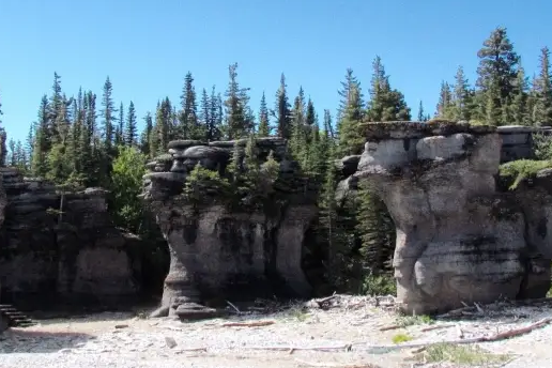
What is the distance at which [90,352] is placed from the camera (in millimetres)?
27343

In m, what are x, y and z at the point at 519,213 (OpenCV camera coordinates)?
(8.85, 1.07, 29.14)

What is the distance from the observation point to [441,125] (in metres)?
29.5

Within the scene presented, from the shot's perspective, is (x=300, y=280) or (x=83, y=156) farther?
(x=83, y=156)

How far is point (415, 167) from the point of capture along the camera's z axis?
29.4 metres

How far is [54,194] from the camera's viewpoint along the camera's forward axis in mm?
47456

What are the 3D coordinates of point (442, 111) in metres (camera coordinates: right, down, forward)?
(14.42, -6.25, 69.69)

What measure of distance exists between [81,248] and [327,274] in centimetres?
1439

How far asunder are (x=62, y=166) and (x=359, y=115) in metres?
21.1

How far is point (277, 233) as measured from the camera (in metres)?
42.8

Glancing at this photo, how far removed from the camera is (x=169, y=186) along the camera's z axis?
4064 centimetres

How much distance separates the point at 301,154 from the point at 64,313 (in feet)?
57.5

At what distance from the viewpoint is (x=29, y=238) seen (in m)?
45.7

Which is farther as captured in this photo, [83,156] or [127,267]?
[83,156]

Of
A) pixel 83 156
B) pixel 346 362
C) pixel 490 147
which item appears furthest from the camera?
pixel 83 156

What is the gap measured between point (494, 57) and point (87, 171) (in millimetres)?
35014

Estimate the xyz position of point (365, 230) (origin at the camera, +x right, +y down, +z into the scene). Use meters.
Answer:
(4.47, 2.33, 40.13)

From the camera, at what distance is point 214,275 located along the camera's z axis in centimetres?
4018

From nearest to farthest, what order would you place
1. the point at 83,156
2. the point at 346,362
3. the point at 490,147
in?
the point at 346,362 < the point at 490,147 < the point at 83,156

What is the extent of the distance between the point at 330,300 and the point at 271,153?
387 inches

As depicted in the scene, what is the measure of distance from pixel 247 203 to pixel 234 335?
11.0m

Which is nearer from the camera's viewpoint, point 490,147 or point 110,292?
point 490,147

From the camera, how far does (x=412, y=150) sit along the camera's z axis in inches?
1170
